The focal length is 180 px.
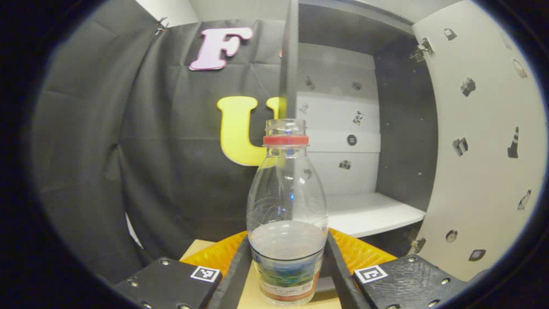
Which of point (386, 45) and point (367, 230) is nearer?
point (367, 230)

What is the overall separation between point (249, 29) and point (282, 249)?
44.90 inches

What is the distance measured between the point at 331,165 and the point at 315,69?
39.1 centimetres

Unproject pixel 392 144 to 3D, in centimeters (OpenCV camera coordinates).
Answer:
(40.1, -3.4, 49.7)

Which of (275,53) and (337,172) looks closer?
(337,172)

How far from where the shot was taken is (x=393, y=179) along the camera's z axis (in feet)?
1.58

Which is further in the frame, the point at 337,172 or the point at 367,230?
the point at 337,172

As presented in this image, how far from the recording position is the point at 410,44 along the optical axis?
1.022 feet

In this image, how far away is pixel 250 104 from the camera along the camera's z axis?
710 mm

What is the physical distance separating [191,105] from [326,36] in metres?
0.65

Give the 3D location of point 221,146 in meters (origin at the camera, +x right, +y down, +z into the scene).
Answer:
(-0.217, -0.037, 0.687)

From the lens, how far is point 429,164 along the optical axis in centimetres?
32.2

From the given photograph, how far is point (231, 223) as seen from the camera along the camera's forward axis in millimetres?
701

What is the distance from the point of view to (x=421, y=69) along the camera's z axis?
1.006 ft

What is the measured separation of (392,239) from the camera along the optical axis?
41.6cm

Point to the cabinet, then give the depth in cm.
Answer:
[346,110], 55.7 cm

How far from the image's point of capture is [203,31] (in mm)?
722

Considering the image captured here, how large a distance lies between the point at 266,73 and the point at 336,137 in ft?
1.63

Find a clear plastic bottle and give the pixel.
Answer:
(286,203)
